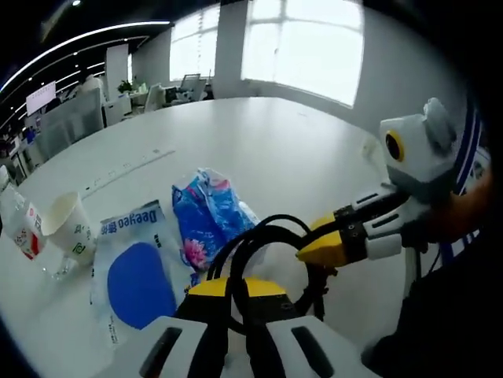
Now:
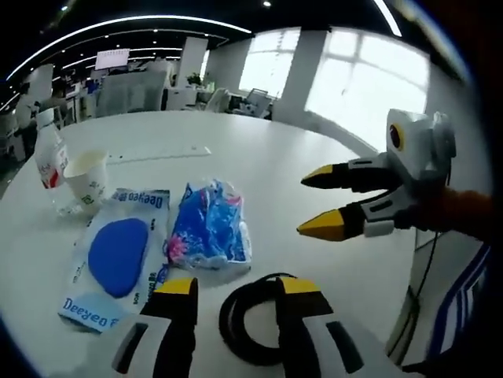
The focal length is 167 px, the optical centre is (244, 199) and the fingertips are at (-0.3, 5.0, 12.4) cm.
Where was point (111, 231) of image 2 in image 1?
[120, 267]
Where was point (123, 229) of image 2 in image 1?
[131, 259]
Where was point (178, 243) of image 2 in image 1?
[195, 247]
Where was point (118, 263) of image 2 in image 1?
[146, 298]
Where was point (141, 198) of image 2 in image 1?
[132, 220]
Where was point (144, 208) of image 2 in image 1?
[140, 228]
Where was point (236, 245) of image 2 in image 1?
[248, 225]
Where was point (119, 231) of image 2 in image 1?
[127, 263]
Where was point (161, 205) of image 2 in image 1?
[156, 218]
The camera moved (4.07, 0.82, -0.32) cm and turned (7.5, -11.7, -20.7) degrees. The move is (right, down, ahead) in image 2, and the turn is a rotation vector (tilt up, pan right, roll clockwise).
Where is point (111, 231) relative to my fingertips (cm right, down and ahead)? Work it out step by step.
Same point in image 1: (120, 267)
Lens distortion: large, but it has little effect on this depth
Without the rotation = (120, 267) rotated by (-7.5, 11.7, 20.7) degrees = (145, 243)
Disparity in x = 145 - 111 = 34 px
Pixels from centre = 145 - 244 = -99 px
Depth = (focal length * move right - pixels from centre * move ahead) / disparity = (167 * 4.07 - (-99) * (-0.32)) / 34 = (679.69 - 31.68) / 34 = 648.01 / 34 = 19.1 cm
Right of the camera: about -20.1 cm
Down from the camera: about 4.9 cm
From the fingertips = (right, down, depth) - fingertips = (-20.1, 4.9, 19.1) - (-0.3, 5.0, 12.4) = (-19.8, -0.1, 6.7) cm
Between the fingers? no
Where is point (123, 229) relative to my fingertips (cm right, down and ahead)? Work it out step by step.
Same point in image 1: (131, 259)
Lens distortion: large, but it has little effect on this depth
Without the rotation = (131, 259) rotated by (-7.5, 11.7, 20.7) degrees = (156, 240)
Disparity in x = 156 - 123 = 33 px
Pixels from centre = 156 - 244 = -88 px
Depth = (focal length * move right - pixels from centre * move ahead) / disparity = (167 * 4.07 - (-88) * (-0.32)) / 33 = (679.69 - 28.16) / 33 = 651.53 / 33 = 19.7 cm
Right of the camera: about -17.8 cm
Down from the camera: about 4.5 cm
From the fingertips = (right, down, depth) - fingertips = (-17.8, 4.5, 19.7) - (-0.3, 5.0, 12.4) = (-17.5, -0.5, 7.3) cm
Between the fingers? no
